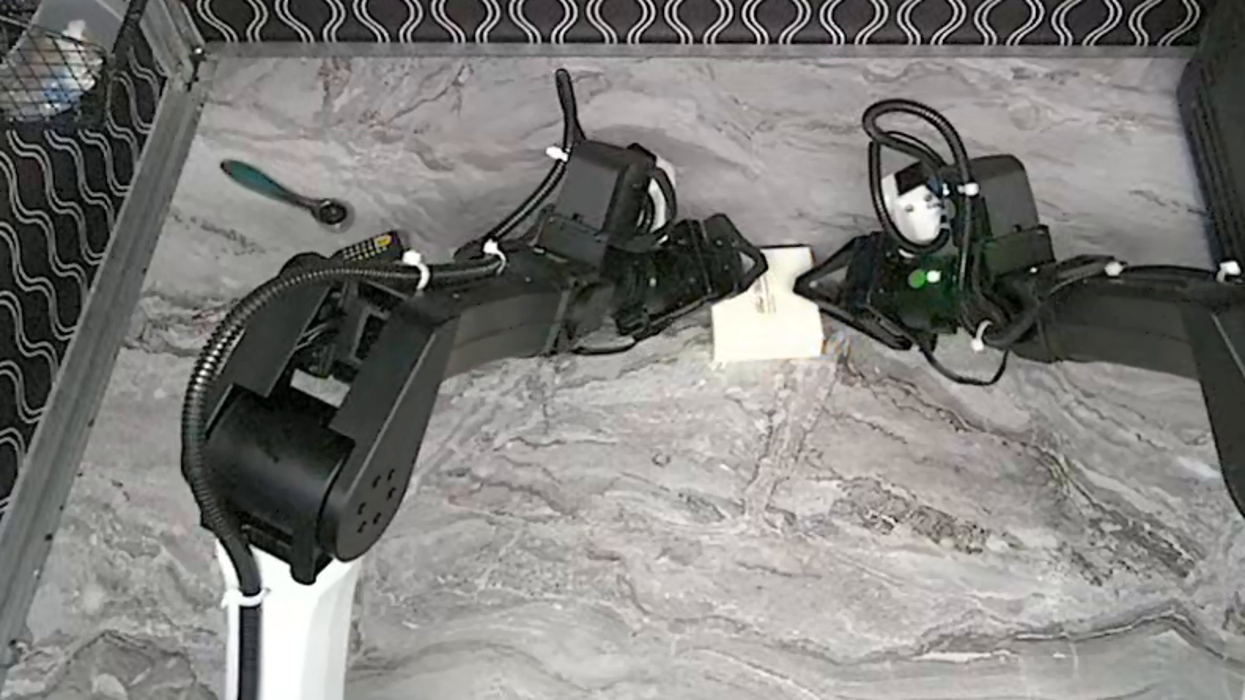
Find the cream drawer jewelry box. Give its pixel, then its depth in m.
(773, 321), 0.994 m
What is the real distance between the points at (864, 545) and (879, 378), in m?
0.15
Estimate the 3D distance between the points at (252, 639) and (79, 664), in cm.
37.3
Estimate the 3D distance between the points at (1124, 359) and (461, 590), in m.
0.51
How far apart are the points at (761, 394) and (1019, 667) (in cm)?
28.2
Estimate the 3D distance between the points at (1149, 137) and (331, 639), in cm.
89.5
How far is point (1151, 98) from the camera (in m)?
1.20
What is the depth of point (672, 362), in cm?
99.2
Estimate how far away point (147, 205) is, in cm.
113.8
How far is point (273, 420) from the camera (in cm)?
55.0
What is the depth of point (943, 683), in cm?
84.2
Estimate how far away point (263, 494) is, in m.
0.54
